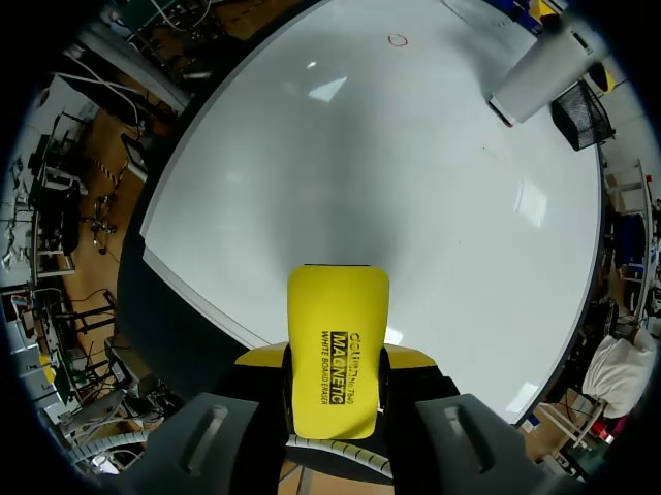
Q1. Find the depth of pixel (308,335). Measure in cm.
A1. 9.3 centimeters.

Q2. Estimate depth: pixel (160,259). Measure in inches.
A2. Pixel (160,259) sits about 7.3 inches away.

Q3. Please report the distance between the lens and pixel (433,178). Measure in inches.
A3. Roughly 6.6 inches.

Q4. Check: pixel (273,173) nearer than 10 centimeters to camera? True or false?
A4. False.

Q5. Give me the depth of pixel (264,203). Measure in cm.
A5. Somewhere near 17.6 centimeters.

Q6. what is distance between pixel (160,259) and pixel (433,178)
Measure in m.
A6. About 0.288 meters apart.

